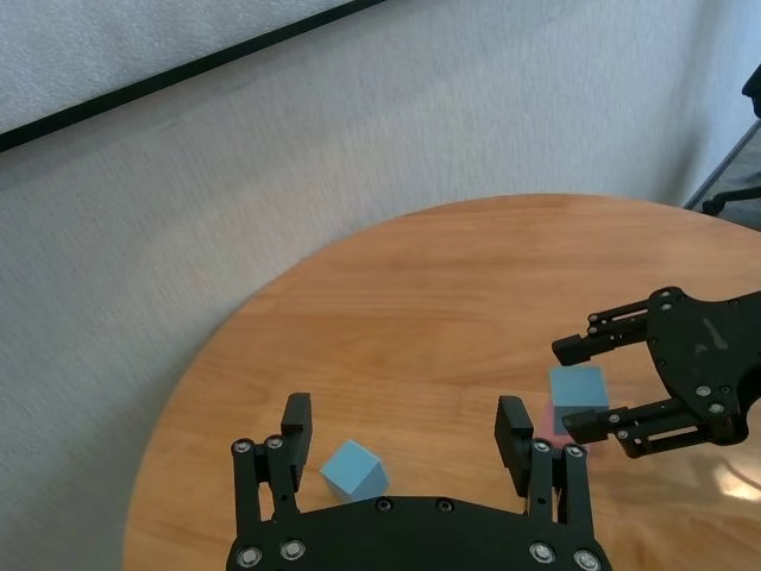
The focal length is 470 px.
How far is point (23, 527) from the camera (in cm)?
44.9
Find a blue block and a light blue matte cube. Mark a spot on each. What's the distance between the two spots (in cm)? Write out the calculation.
Blue block: pixel (577, 387), depth: about 27.4 cm
Light blue matte cube: pixel (354, 476), depth: about 29.6 cm
Offset across the image: about 14.6 cm
Depth offset = 29.6 - 27.4 = 2.2 cm
Total distance = sqrt(offset across the image^2 + depth offset^2) = sqrt(14.6^2 + 2.2^2) = 14.8 cm
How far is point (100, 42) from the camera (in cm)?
35.7
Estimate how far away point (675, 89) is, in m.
1.259
